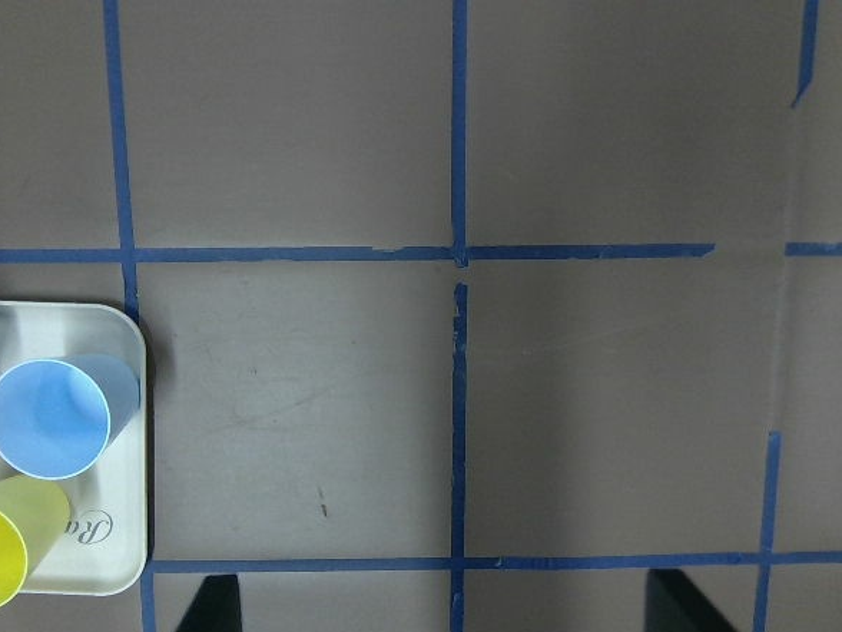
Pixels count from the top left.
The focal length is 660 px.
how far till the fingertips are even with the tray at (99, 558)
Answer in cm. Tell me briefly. 33 cm more.
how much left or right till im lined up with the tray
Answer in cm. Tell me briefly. Around 24 cm to the left.
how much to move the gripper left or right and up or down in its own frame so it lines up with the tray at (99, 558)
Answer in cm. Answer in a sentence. It's 24 cm to the left and 14 cm down in the gripper's frame.
